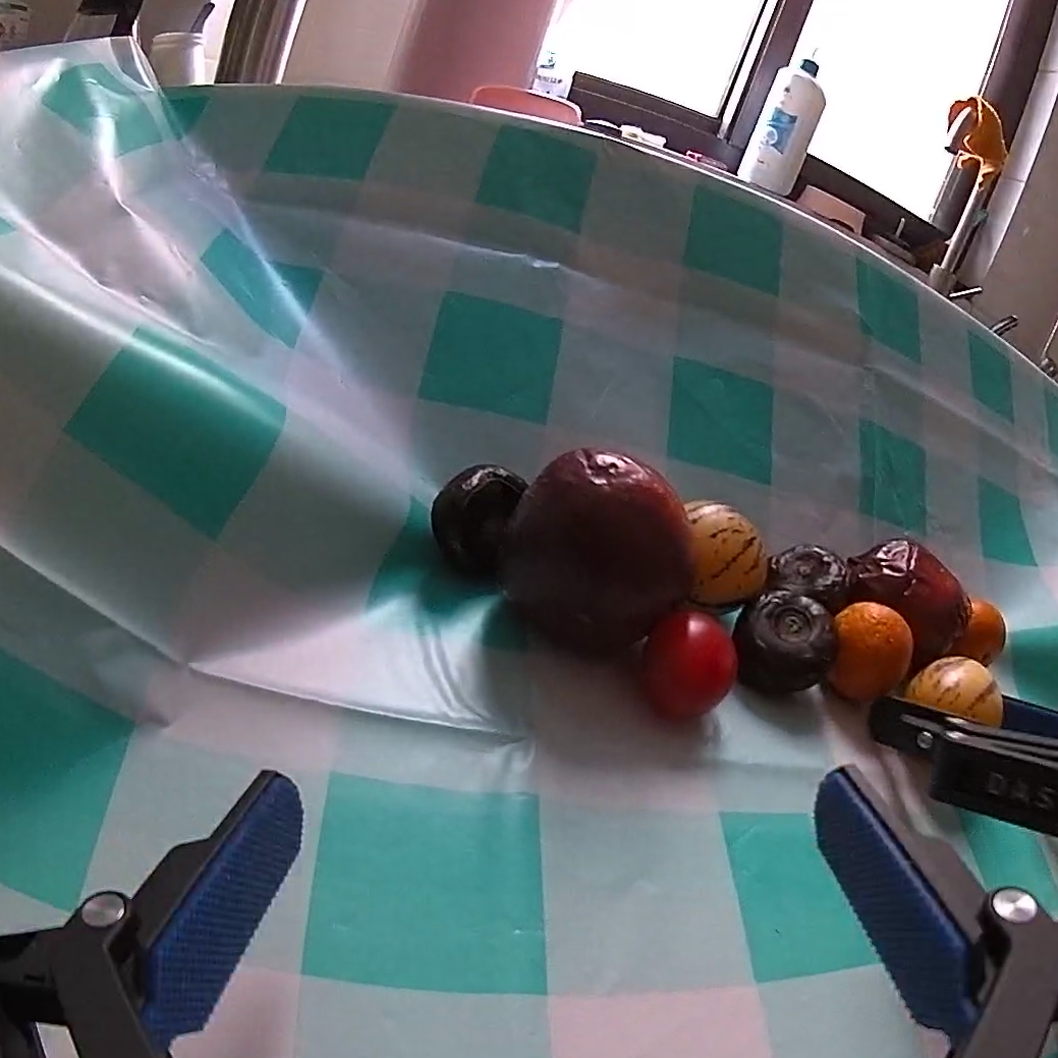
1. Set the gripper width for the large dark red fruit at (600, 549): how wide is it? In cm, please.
6.3 centimeters
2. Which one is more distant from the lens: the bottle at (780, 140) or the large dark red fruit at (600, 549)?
the bottle
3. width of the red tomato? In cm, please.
3.1 centimeters
